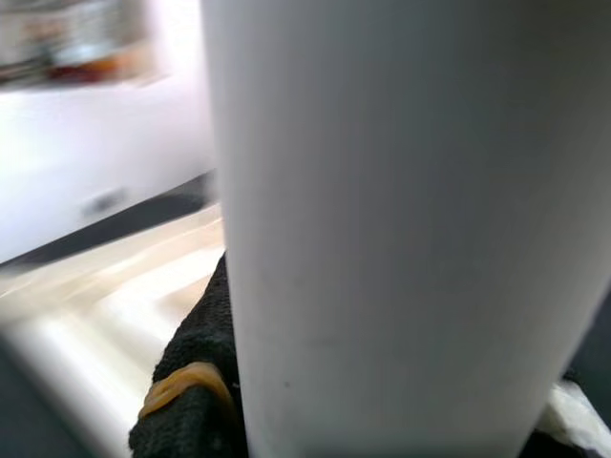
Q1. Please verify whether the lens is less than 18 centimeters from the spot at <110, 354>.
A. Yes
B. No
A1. B

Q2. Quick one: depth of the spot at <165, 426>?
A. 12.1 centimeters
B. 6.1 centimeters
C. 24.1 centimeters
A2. B

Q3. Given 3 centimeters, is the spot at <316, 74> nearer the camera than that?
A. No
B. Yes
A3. A

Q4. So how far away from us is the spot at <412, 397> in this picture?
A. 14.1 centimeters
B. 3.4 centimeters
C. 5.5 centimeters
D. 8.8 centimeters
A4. C

